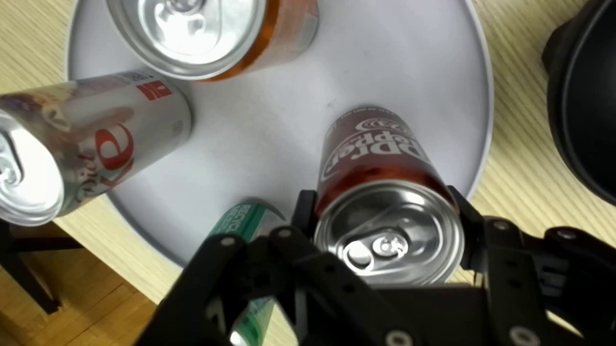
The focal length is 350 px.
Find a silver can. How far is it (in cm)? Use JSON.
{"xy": [88, 129], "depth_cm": 15.4}
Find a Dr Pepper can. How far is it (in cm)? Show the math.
Pixel: (390, 228)
Edges: (317, 196), (451, 196)
Apparent size = 451 - 317 = 134 px
Physical size ≈ 5.1 cm
Depth = focal length × physical size / apparent size = 350 × 5.1 / 134 = 13.3 cm
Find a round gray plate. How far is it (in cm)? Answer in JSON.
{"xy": [396, 56], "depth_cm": 20.0}
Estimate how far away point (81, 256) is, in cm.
132.0
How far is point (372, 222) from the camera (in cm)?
13.5
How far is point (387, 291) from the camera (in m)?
0.092
